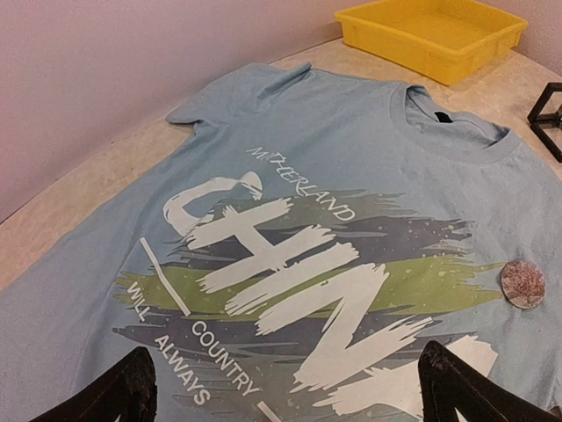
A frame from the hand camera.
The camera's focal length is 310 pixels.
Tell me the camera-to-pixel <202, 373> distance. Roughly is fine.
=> 203 mm
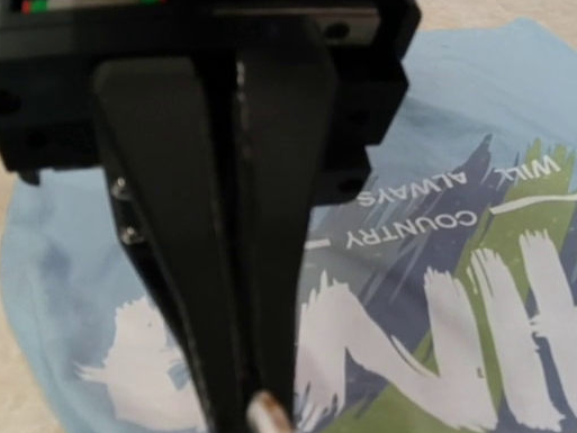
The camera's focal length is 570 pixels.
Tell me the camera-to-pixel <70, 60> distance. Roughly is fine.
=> 103 mm
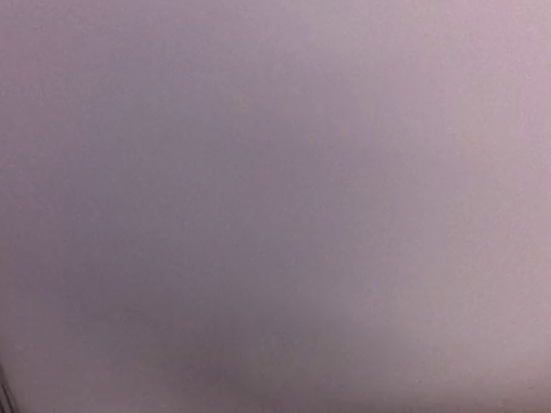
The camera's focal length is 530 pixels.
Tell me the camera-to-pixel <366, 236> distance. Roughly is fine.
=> 383 mm
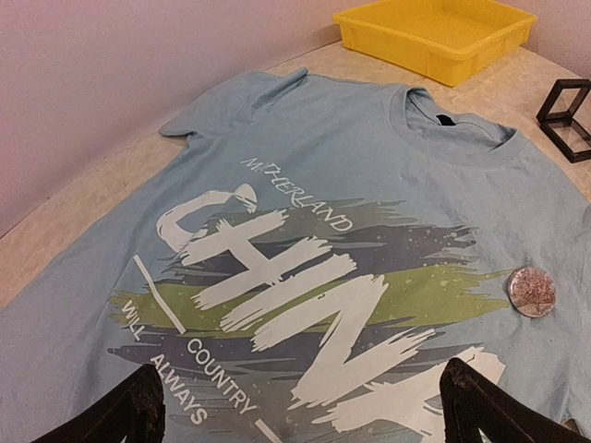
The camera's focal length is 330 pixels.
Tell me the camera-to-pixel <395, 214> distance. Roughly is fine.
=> 272 mm
